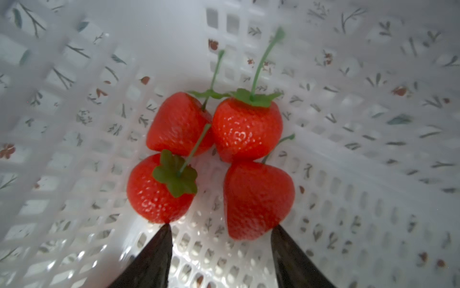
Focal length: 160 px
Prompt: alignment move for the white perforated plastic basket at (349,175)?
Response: right by 8.6 cm and up by 1.9 cm

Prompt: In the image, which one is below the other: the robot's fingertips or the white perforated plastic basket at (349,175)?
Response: the robot's fingertips

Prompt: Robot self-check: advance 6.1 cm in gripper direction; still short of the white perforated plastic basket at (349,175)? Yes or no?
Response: no

